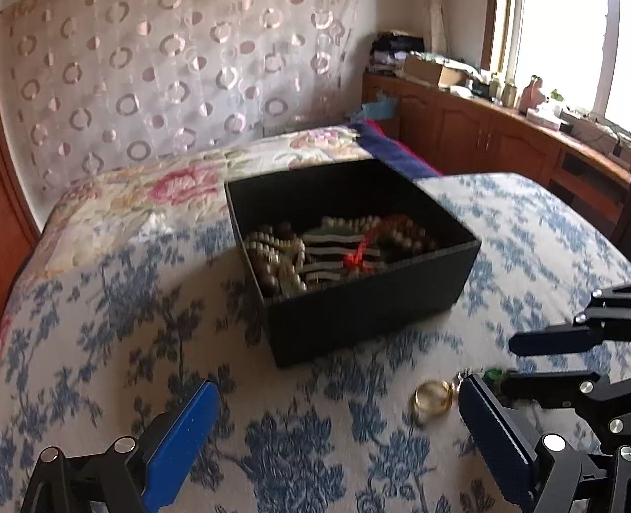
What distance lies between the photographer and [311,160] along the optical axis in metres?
1.113

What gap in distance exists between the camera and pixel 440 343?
0.172 m

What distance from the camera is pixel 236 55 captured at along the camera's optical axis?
1.584 metres

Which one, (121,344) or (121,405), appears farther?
(121,344)

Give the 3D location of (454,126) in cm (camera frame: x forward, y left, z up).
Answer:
(142.7, -72.5, 72.1)

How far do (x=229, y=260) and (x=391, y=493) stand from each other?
7.68 inches

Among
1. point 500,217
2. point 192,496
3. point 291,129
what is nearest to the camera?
point 192,496

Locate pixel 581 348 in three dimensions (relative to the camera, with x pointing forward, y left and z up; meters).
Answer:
(0.119, -0.151, -0.047)

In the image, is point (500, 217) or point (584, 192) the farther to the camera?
point (584, 192)

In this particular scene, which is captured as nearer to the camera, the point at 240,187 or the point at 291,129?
the point at 240,187

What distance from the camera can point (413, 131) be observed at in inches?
67.90

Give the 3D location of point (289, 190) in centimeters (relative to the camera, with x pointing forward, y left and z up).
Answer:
(23.4, 2.0, 5.2)

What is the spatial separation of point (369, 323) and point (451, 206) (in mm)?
199

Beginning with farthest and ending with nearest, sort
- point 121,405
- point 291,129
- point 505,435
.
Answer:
1. point 291,129
2. point 121,405
3. point 505,435

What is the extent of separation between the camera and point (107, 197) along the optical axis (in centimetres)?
96.5

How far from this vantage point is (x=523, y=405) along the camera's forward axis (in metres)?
0.134

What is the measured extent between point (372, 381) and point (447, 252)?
8.1 cm

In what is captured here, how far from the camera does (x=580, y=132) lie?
1.013 m

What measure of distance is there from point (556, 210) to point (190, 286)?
0.435 m

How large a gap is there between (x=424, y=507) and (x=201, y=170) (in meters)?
1.195

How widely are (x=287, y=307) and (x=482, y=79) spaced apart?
194.3cm

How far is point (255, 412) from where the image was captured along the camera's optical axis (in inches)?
5.62

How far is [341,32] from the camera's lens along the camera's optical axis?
169.1 centimetres
